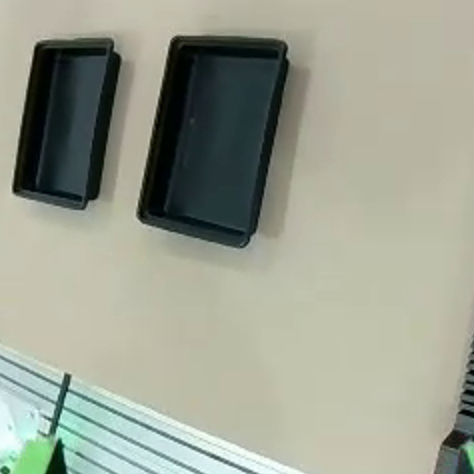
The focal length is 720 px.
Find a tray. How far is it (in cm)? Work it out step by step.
Pixel: (221, 83)
Opposite edges: (194, 237), (232, 38)
Size in pixels = sqrt((232 - 194)^2 + (237 - 38)^2) = 203 px
Real size ≈ 19.2 cm
Depth = focal length * real size / size in pixels = 720 * 19.2 / 203 = 68.1 cm
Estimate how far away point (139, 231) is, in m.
0.752
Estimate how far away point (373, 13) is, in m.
0.592
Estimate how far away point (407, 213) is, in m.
0.576
